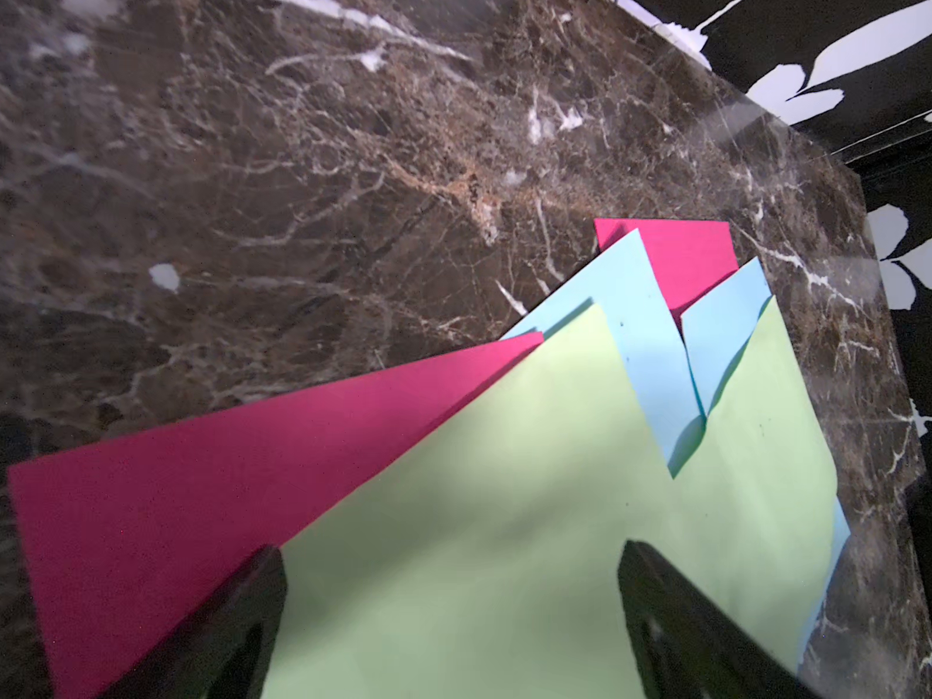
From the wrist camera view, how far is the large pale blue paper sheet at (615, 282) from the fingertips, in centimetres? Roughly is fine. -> It's 14 centimetres.
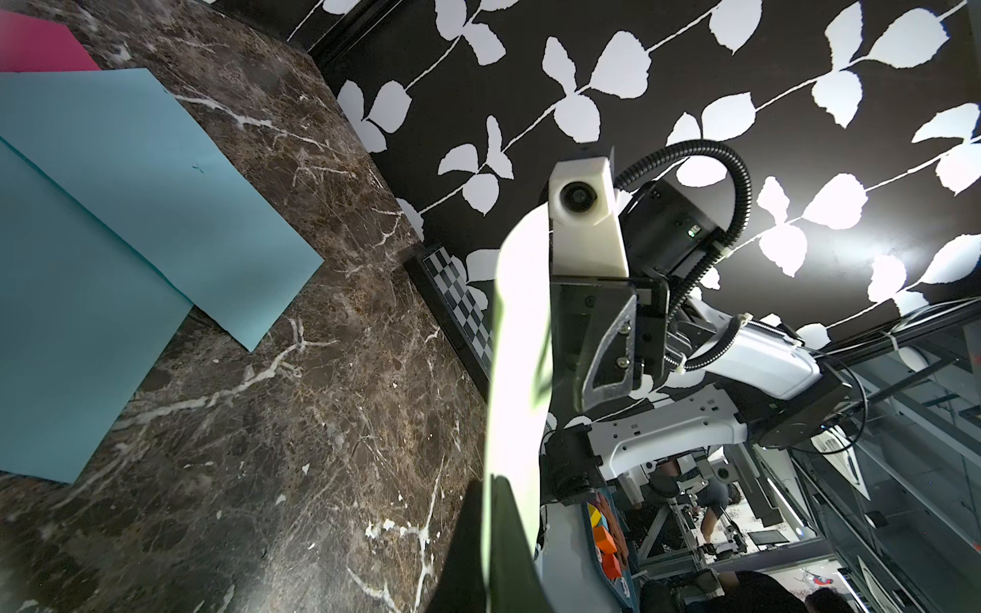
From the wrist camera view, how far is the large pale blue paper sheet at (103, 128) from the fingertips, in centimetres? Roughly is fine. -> It's 36 centimetres.
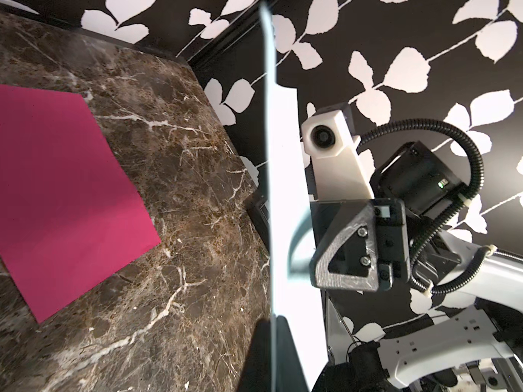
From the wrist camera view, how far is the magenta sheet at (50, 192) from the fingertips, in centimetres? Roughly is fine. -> It's 27 centimetres.
